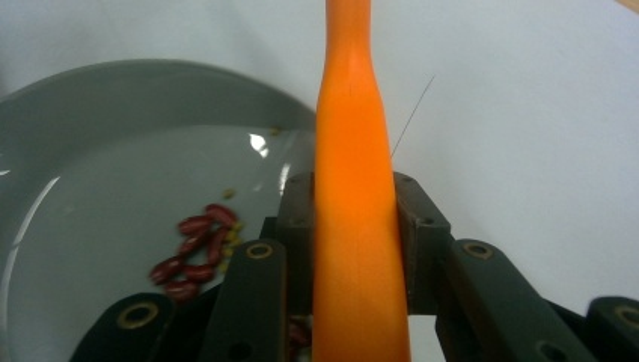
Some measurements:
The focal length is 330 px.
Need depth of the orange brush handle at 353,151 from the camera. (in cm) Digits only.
9.5
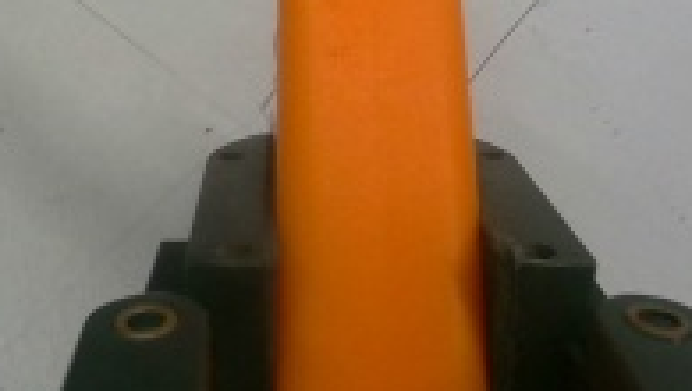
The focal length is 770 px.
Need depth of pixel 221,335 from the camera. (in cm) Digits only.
7.8
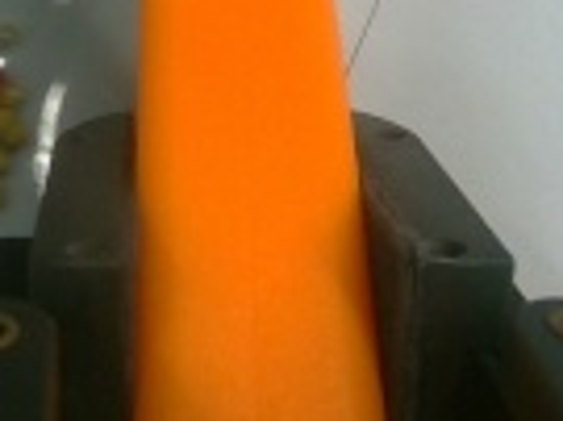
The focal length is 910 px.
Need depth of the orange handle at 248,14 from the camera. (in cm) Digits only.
9.6
